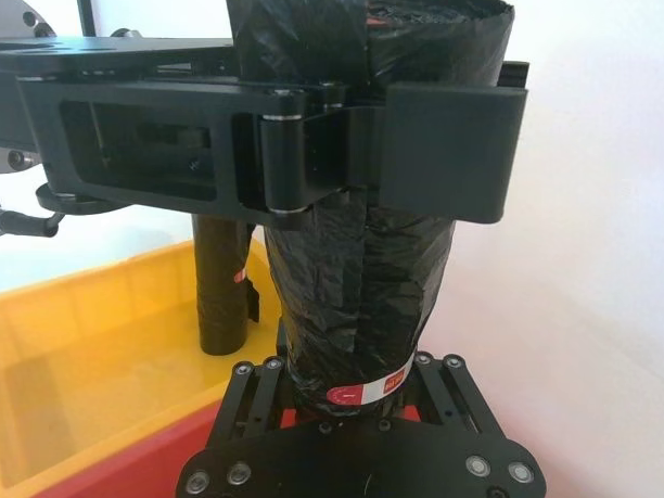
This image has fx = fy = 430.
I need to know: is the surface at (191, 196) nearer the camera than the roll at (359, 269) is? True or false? true
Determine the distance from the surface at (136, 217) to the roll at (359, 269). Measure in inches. 20.8
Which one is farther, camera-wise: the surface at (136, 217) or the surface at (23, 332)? surface at (136, 217)
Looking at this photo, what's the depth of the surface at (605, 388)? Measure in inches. 9.7
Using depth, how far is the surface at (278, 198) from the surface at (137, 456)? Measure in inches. 9.3
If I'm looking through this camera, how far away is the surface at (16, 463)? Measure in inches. 11.0
